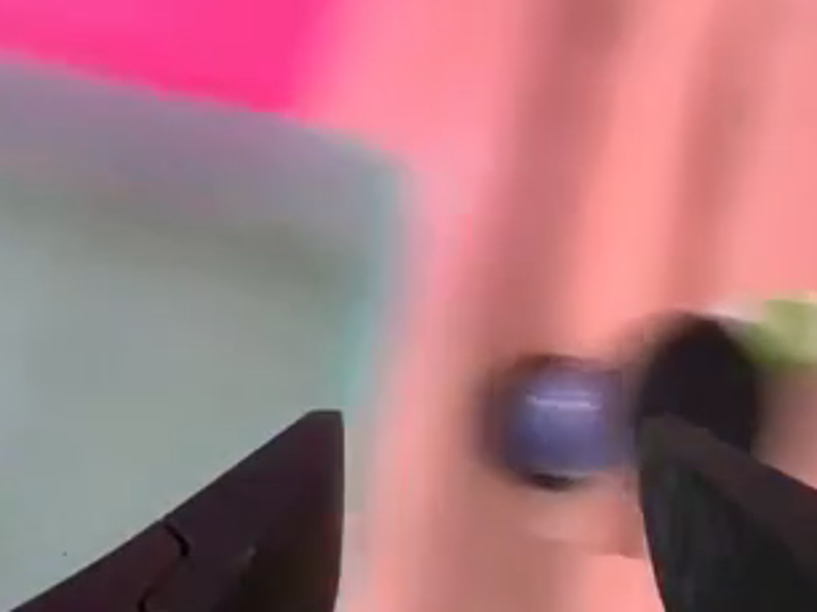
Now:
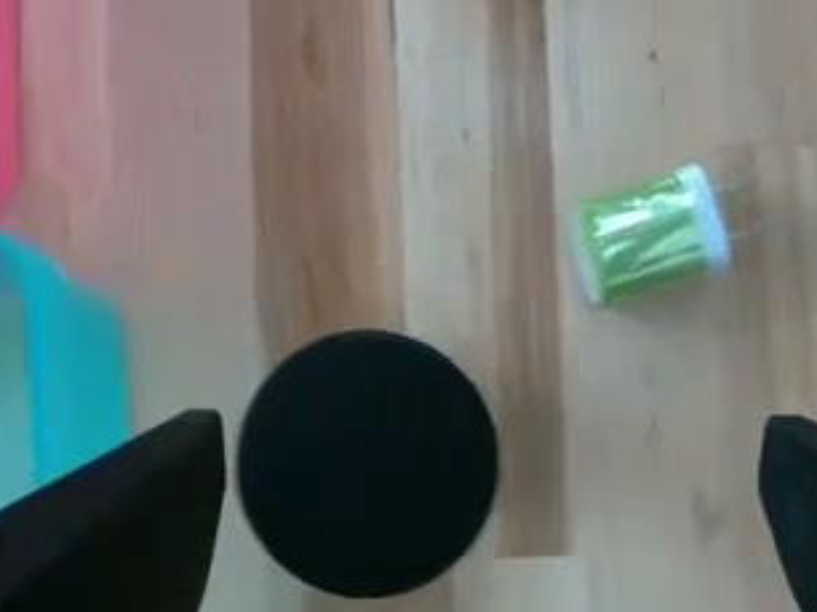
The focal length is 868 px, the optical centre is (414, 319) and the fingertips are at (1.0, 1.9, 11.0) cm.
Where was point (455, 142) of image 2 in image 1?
[644, 237]
